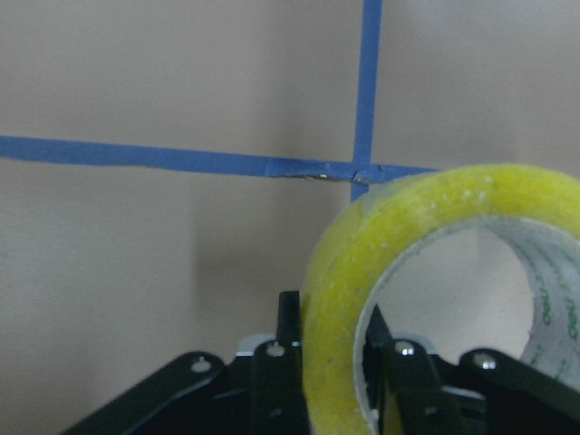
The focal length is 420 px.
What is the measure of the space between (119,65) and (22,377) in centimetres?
14.1

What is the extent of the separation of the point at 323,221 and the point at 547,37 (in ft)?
0.59

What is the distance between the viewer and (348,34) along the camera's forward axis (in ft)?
0.71

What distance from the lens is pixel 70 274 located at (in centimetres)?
18.4

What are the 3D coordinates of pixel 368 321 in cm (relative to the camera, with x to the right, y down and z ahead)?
(2.1, 3.1, 12.6)

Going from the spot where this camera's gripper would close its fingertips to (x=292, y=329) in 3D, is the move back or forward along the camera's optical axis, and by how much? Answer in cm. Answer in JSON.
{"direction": "back", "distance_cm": 3.2}

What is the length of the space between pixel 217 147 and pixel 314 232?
64mm

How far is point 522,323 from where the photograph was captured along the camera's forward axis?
25.6cm

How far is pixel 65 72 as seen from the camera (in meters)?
0.18

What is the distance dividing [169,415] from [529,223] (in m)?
0.11

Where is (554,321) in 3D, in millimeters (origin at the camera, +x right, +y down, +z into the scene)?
(100, 41, 164)

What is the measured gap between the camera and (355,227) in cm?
12.4

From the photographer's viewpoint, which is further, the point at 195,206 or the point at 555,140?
the point at 555,140

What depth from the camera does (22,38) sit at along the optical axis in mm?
175

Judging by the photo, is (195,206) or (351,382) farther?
(195,206)

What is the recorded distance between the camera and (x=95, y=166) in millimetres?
185

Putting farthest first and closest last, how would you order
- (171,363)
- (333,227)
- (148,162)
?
(148,162), (333,227), (171,363)

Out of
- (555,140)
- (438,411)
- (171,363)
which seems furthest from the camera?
(555,140)

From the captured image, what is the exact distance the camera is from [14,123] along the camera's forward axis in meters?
0.17

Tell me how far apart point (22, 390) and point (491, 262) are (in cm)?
24.6

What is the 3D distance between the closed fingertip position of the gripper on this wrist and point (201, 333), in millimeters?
73

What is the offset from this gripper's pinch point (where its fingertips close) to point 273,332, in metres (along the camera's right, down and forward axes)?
(-0.024, 0.019, 0.052)

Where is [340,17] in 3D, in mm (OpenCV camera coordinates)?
(22, -101, 215)

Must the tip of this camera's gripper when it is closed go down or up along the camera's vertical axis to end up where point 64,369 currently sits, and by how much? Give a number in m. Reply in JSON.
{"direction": "down", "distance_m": 0.029}

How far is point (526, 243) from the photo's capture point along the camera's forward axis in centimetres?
15.3

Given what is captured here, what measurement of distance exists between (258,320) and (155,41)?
13.9 cm
